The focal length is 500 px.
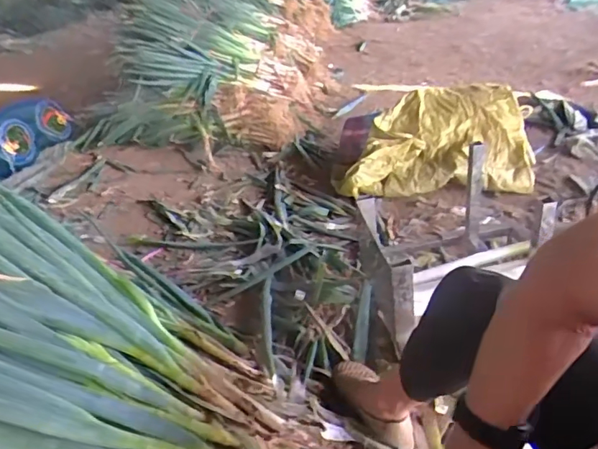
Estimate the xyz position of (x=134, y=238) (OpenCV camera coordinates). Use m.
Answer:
(-0.650, 0.055, 1.977)

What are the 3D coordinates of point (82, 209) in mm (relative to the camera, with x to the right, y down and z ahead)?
(-999, -71, 2303)

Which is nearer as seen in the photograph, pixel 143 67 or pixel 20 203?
pixel 20 203

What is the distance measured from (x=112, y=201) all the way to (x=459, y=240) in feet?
5.62

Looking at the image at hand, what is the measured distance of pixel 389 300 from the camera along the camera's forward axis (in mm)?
1280

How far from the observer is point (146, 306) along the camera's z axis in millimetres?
1070

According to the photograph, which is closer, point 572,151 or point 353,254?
point 353,254

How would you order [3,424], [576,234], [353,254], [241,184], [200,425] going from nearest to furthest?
[576,234] < [3,424] < [200,425] < [353,254] < [241,184]

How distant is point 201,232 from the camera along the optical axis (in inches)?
76.61

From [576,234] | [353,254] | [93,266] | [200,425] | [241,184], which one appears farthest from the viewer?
[241,184]

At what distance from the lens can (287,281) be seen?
1.50 metres

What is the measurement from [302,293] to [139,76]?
186.3 cm

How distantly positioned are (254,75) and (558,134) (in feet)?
5.16

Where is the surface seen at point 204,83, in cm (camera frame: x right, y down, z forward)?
(-51.0, -76.2, 269.5)

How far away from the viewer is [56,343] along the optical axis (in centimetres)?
83.7

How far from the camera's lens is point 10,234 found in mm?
956

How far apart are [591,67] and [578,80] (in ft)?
0.45

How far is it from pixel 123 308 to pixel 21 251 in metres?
0.21

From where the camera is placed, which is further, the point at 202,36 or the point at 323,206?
the point at 202,36

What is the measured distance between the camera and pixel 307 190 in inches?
82.53

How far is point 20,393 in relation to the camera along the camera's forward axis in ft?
2.42

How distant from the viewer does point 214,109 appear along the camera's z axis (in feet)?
8.63

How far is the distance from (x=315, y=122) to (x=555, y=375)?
2.35 m
